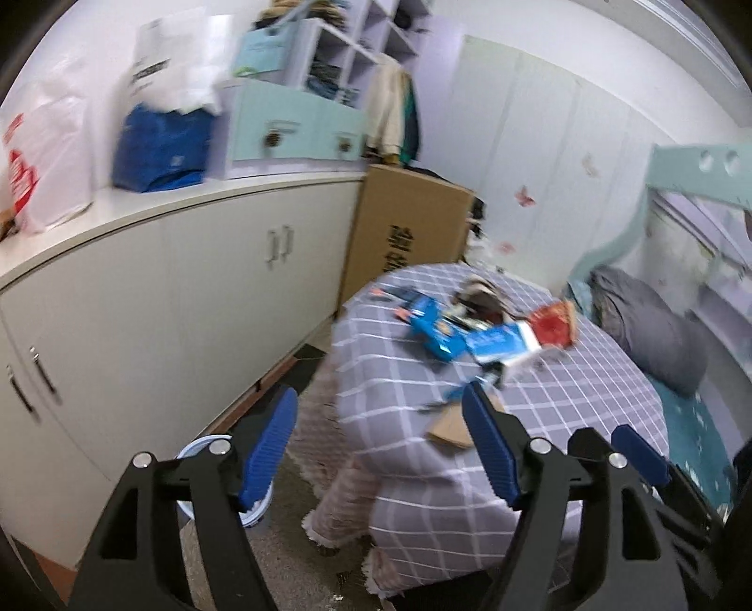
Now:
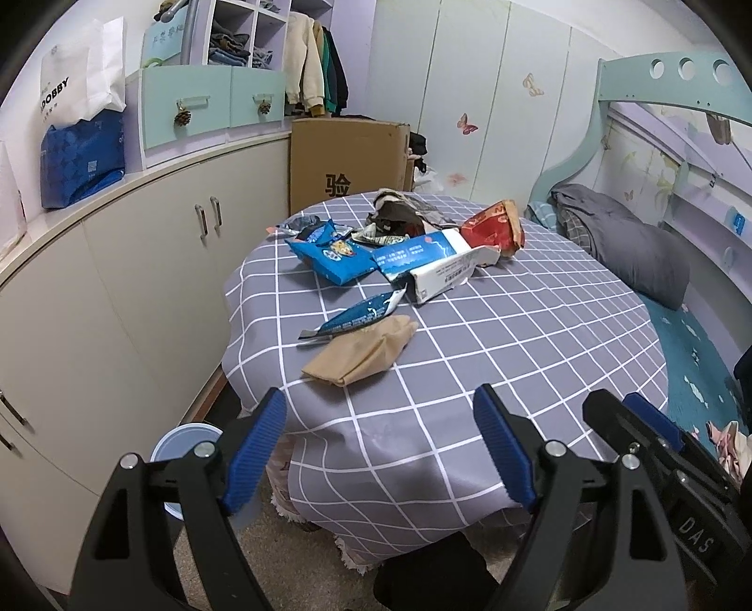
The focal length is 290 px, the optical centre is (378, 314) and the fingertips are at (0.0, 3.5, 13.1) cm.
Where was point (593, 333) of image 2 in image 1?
[617, 421]
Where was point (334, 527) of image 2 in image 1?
[396, 553]
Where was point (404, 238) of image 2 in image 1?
[489, 326]
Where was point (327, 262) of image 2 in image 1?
[440, 341]
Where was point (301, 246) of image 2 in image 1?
[419, 323]
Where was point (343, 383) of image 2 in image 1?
[464, 446]
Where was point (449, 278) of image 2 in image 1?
[520, 366]
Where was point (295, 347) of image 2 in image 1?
[416, 410]
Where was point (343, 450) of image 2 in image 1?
[449, 493]
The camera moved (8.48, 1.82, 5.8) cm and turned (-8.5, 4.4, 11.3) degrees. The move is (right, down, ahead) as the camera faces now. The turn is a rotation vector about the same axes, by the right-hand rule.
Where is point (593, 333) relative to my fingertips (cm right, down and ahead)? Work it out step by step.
Same point in image 1: (617, 421)
Lens distortion: too large to triangulate
Estimated depth ~ 25.3 cm
Right of the camera ~ 23.7 cm
Down from the camera ~ 2.1 cm
Offset = (right, down, depth) - fingertips = (23.7, 2.1, 25.3) - (0.0, 3.5, 13.1) = (23.7, -1.4, 12.2) cm
Would the fingertips close on that exact spot? no
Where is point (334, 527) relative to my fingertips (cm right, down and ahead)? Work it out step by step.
Same point in image 1: (396, 553)
Lens distortion: too large to triangulate
Estimated depth ~ 20.2 cm
Right of the camera ~ -3.9 cm
Down from the camera ~ 18.8 cm
Offset = (right, down, depth) - fingertips = (-3.9, 18.8, 20.2) - (0.0, 3.5, 13.1) = (-3.9, 15.3, 7.1) cm
Would the fingertips close on that exact spot? no
